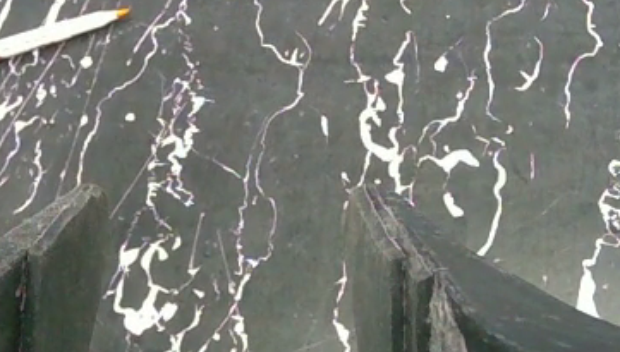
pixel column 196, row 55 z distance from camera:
37.6 cm
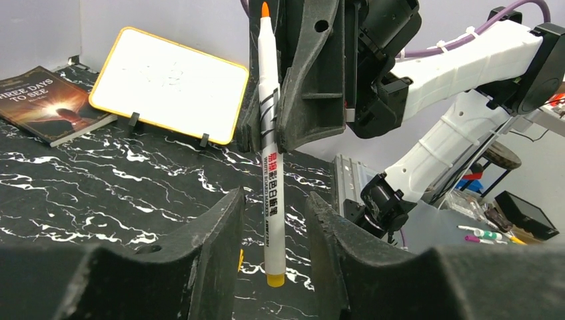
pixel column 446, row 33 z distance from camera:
60.8 cm
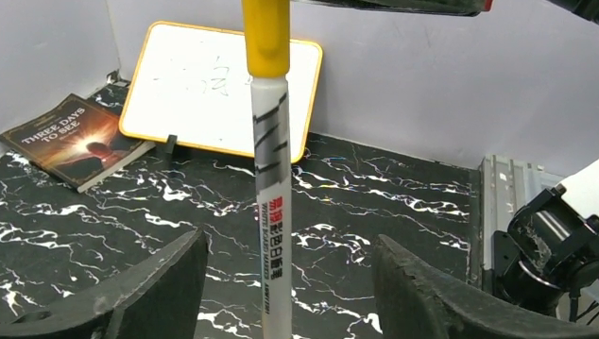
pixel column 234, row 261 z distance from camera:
49.9 cm
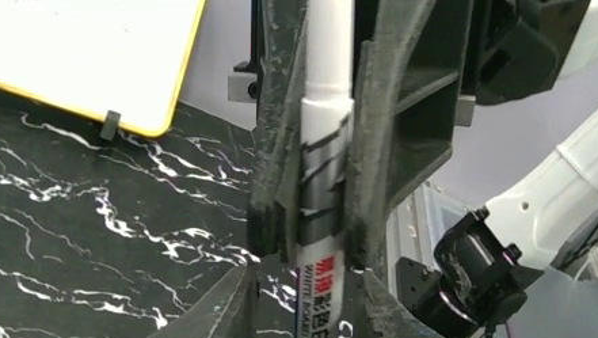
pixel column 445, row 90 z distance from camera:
16.8 cm
